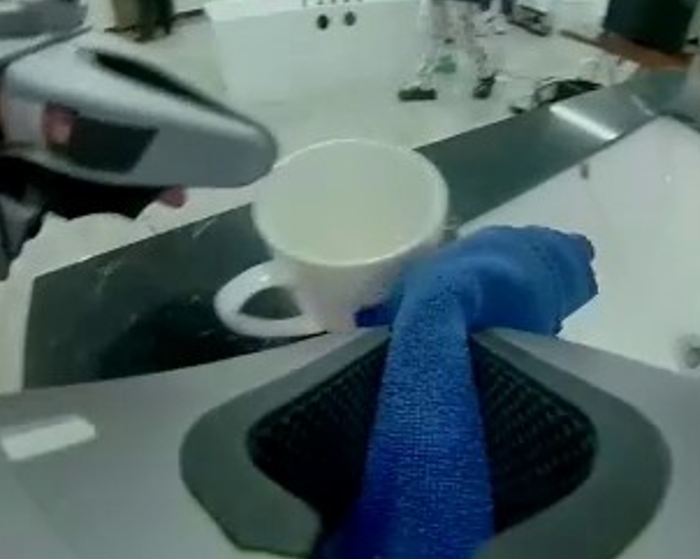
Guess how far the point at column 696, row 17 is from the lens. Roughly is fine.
0.64 metres
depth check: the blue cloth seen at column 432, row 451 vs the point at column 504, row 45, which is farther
the point at column 504, row 45
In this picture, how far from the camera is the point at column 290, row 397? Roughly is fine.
0.08 metres
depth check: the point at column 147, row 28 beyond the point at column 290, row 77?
yes
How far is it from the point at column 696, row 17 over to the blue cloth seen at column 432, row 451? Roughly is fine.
1.68 metres
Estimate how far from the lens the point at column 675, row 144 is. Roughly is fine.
0.31 metres
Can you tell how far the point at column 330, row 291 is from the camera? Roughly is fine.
0.15 metres
